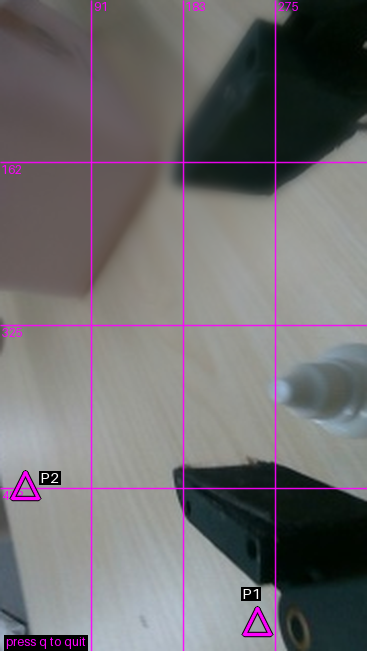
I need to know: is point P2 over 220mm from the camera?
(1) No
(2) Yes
2
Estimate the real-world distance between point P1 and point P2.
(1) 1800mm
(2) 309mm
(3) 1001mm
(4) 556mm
2
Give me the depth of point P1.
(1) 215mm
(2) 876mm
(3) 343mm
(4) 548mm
1
